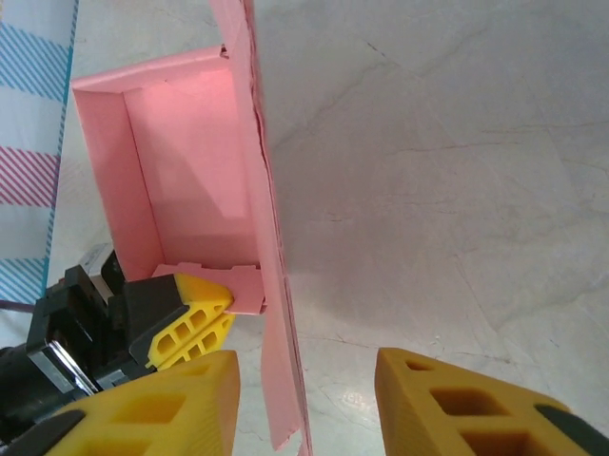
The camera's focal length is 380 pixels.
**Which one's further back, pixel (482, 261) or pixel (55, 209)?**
pixel (55, 209)

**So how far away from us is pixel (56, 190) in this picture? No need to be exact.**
around 623 millimetres

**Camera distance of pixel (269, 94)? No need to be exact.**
around 297 millimetres

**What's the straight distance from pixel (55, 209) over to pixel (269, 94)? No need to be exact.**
around 454 millimetres

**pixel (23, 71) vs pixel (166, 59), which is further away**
pixel (23, 71)

